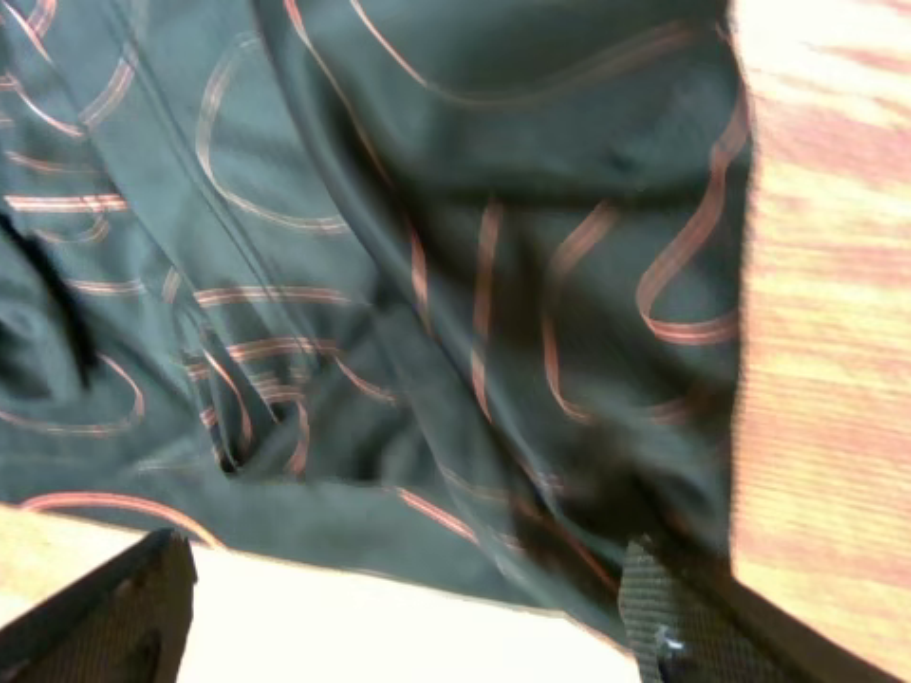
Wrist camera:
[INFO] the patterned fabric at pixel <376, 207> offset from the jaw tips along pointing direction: 67 millimeters
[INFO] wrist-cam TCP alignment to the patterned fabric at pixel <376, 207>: 7 millimeters left, 40 millimeters up
